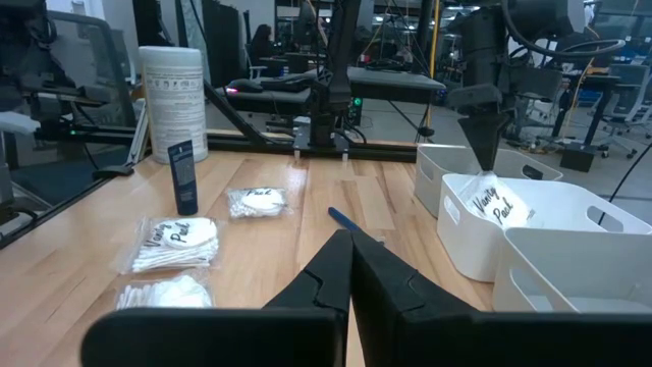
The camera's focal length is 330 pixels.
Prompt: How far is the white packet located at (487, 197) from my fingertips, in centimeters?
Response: about 38.3 centimeters

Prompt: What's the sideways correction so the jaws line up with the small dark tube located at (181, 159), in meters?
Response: left: 0.200 meters

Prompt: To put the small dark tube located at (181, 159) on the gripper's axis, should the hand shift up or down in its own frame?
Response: down

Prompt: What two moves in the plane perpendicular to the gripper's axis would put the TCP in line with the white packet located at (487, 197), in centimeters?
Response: right: 20.5 centimeters / down: 11.0 centimeters

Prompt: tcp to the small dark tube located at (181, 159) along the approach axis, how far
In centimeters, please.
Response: about 32.6 centimeters

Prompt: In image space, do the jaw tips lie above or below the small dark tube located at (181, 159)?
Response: below

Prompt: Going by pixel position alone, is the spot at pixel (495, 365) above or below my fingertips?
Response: below

